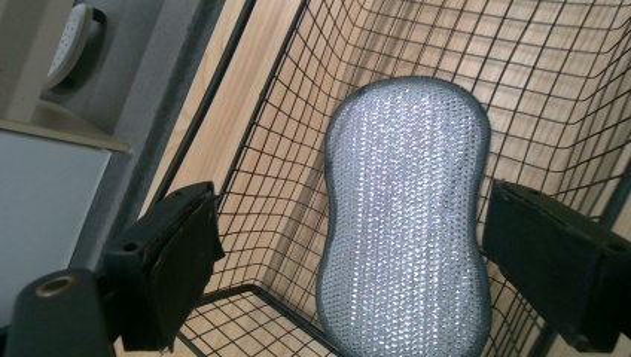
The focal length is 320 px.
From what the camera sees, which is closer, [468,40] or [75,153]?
[468,40]

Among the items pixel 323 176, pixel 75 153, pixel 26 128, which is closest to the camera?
pixel 323 176

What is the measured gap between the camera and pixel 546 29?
18.1cm

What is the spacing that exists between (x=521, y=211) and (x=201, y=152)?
0.854 feet

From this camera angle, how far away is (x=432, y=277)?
0.177 meters

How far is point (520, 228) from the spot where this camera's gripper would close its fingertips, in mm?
53

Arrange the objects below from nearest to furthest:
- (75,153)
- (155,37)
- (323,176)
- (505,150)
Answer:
(505,150) → (323,176) → (75,153) → (155,37)

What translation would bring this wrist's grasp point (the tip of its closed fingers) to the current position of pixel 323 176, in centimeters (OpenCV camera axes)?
(-0.4, -0.9, 11.8)

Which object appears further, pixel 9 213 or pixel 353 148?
pixel 9 213

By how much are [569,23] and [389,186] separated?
0.434 ft

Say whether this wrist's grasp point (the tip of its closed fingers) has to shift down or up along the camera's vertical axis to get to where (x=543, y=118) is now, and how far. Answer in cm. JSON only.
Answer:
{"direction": "up", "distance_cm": 4.1}

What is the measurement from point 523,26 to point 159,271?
22.3 cm

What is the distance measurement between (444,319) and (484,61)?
15.0 cm

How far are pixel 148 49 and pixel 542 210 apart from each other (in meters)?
1.509

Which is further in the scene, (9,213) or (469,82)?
(9,213)

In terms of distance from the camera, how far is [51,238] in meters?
1.149

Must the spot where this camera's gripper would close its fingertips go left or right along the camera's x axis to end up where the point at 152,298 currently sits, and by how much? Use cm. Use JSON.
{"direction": "left", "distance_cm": 4.2}

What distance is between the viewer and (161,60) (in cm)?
124.8

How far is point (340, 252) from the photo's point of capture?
0.200 meters

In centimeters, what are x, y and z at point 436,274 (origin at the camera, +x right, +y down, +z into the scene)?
(6.6, 5.3, 17.7)

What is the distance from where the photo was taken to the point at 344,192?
20.4 cm

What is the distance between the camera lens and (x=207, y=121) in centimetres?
29.0

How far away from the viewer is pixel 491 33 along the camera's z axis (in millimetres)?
194

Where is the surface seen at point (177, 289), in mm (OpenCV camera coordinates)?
(-31, 25, 73)

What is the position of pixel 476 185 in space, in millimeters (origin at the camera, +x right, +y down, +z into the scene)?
(89, 4, 179)

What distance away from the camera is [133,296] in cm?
6.4

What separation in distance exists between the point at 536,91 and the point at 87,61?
1.803 m
